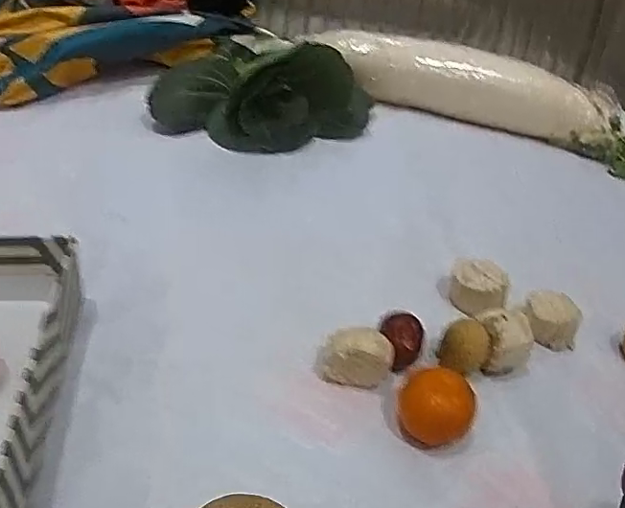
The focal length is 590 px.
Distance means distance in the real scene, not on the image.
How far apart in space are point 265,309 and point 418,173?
19.4 centimetres

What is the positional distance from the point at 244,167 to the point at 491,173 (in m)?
0.19

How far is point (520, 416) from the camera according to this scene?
0.25 meters

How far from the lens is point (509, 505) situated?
0.21 meters

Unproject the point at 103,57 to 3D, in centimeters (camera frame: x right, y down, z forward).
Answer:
(-17.3, -17.9, 47.5)

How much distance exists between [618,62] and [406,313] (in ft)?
2.22

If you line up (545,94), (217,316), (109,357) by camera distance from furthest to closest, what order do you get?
(545,94)
(217,316)
(109,357)

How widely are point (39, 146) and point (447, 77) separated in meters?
0.34

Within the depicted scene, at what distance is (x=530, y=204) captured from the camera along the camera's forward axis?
1.376 ft

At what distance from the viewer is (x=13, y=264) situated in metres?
0.24

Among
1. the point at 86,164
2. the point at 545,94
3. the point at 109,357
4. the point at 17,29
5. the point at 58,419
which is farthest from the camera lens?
the point at 545,94

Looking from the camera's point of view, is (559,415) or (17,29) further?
(17,29)

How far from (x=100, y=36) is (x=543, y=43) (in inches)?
21.76

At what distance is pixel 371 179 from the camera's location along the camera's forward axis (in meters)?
0.40

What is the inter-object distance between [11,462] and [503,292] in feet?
0.80

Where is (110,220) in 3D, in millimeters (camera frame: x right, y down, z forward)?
(-112, -21, 320)

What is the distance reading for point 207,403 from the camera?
22.6 cm

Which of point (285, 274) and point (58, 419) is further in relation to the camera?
point (285, 274)

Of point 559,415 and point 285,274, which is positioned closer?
point 559,415

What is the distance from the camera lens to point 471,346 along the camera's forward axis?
0.825 ft

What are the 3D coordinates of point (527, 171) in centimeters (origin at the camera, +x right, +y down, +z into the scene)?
(17.9, -7.5, 47.0)

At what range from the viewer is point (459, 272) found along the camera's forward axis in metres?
0.30

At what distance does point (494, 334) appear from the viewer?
25.8 cm
